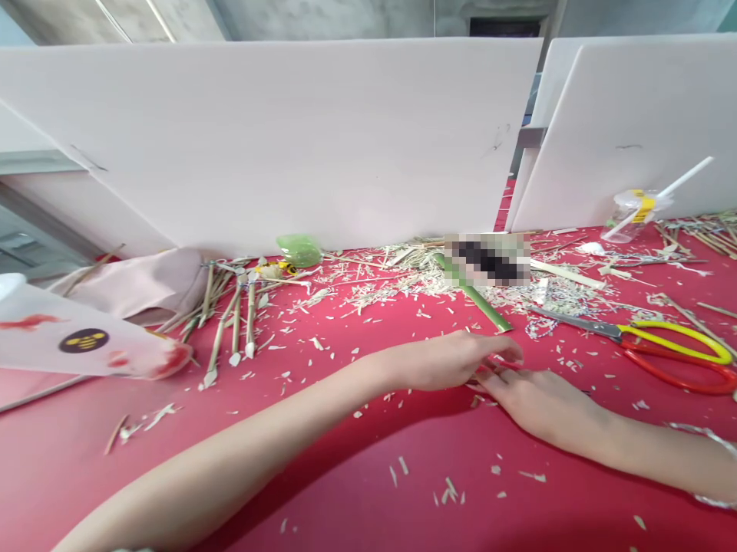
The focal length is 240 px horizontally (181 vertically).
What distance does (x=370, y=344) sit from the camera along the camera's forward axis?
339mm

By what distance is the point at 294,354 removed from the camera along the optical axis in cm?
35.4

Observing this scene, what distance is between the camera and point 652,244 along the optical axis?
0.40 m

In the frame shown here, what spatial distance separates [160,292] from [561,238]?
767mm

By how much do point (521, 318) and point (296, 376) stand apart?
1.033ft

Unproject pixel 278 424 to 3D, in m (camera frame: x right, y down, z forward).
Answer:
(-0.060, 0.137, 0.188)

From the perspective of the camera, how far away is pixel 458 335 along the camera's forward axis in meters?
0.21

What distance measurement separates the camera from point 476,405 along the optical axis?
0.24m

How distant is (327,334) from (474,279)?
276 mm

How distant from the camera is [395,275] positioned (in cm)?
46.8

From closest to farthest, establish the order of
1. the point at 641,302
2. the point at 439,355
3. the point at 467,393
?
the point at 439,355, the point at 467,393, the point at 641,302

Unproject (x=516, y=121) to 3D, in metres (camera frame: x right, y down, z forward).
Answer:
(0.225, -0.319, 0.328)

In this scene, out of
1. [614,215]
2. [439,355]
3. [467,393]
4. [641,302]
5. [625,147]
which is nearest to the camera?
[439,355]

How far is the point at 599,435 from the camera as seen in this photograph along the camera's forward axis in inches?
6.31

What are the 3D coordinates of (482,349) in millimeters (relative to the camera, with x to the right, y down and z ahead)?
(99, 86, 196)

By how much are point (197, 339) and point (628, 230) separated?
2.793ft

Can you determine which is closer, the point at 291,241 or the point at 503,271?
the point at 503,271

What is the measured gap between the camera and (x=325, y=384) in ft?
0.68

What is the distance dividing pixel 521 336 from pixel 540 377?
10.2 cm

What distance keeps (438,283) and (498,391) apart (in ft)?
0.81

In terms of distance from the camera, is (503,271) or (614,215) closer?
(503,271)

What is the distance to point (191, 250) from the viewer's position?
557mm
